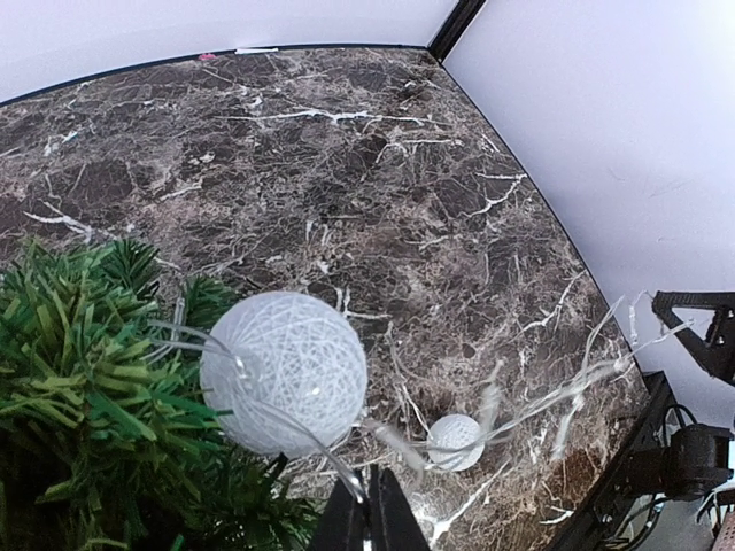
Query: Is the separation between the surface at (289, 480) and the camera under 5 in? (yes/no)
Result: No
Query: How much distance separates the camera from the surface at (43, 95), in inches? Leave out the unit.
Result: 12.6
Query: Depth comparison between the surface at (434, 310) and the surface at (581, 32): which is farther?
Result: surface at (581, 32)
